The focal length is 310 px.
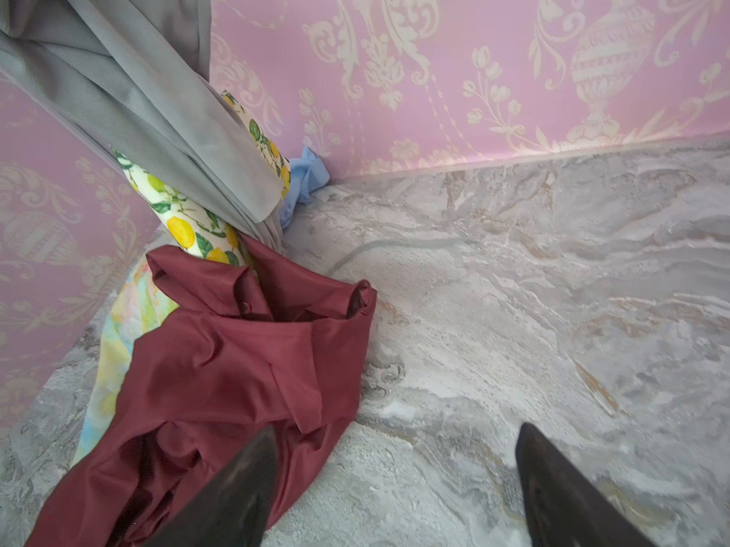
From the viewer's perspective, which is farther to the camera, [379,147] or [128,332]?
[379,147]

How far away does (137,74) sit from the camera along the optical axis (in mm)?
224

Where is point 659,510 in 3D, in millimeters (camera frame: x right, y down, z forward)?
(219, 165, 212)

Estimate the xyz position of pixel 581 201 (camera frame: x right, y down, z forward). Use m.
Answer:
(0.277, -0.086, 0.366)

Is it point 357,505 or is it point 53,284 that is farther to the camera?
point 53,284

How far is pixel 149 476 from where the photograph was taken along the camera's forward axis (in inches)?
11.77

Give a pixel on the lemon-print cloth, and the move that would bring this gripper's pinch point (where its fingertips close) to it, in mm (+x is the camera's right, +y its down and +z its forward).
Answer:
(180, 222), offset (-169, -91, 193)

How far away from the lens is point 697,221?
0.987 ft

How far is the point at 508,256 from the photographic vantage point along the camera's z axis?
364 millimetres

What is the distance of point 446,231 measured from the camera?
16.55 inches

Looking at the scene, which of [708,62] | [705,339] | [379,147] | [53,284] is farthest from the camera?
[53,284]

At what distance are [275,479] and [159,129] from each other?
254 mm

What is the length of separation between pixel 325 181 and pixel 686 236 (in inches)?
19.98

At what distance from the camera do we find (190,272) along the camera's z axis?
293mm

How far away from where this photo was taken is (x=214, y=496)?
71mm

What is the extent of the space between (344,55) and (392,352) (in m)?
0.373

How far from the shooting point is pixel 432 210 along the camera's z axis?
44.9 cm

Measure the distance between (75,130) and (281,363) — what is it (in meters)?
0.219
